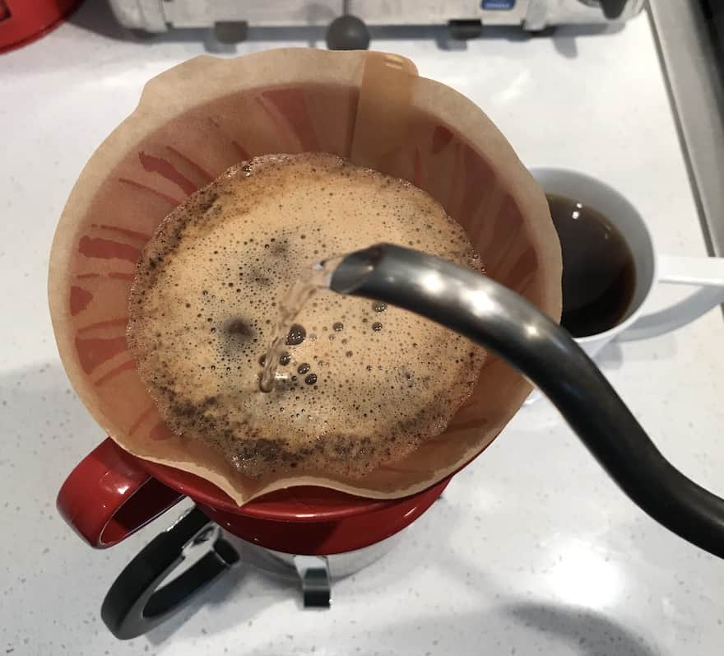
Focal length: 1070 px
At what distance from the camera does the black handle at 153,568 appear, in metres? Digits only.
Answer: 0.385
